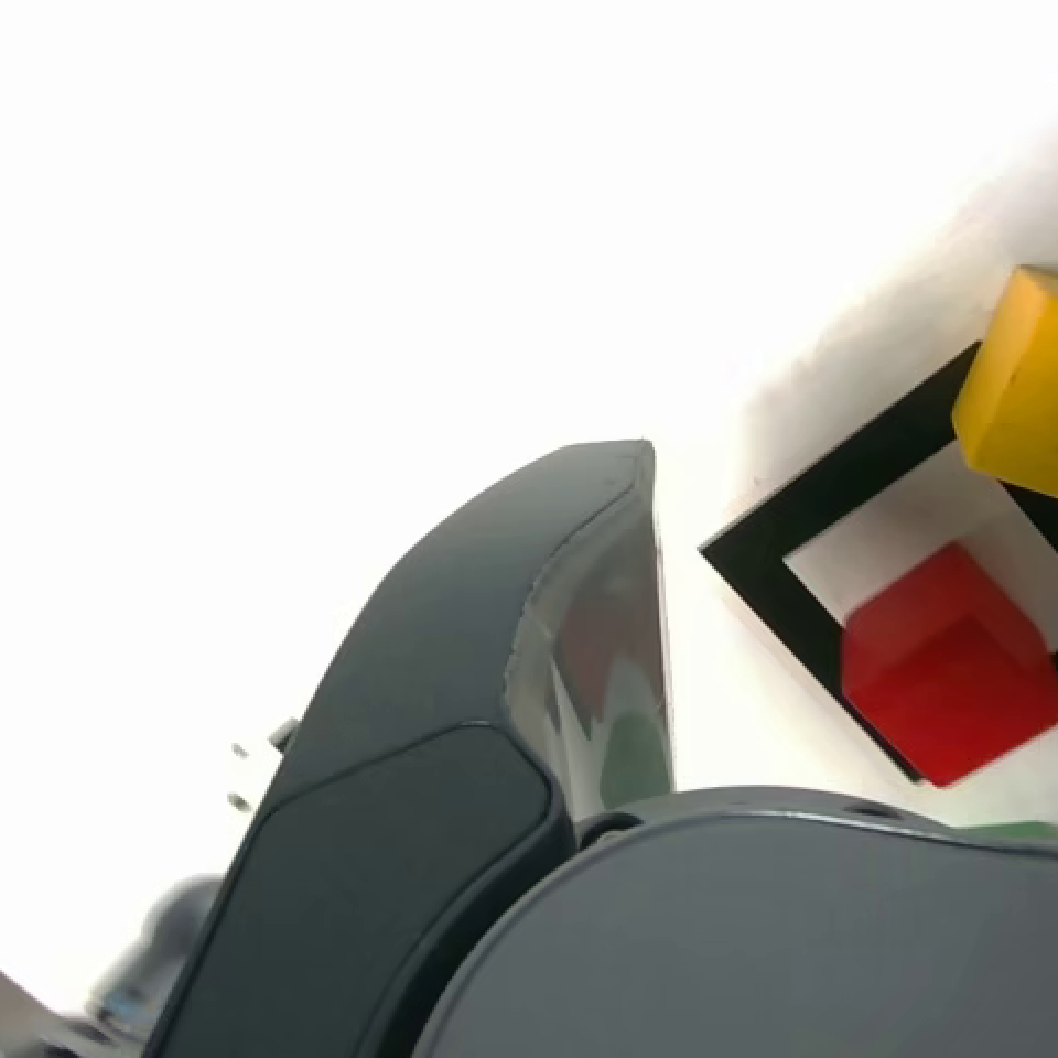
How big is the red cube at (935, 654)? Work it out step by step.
Real size ≈ 5.2 cm
Edges: (889, 589), (1005, 752)
Size in the image = √((1005 − 889)² + (752 − 589)²) = 200 px
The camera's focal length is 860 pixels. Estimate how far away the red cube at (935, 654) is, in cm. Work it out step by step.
Depth = focal length × real size / size in the image = 860 × 5.2 / 200 = 22.4 cm
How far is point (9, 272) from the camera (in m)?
0.270
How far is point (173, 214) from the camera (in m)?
0.250
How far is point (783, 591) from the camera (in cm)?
25.8
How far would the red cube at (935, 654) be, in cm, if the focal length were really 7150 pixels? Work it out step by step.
Depth = focal length × real size / size in the image = 7150 × 5.2 / 200 = 185.9 cm
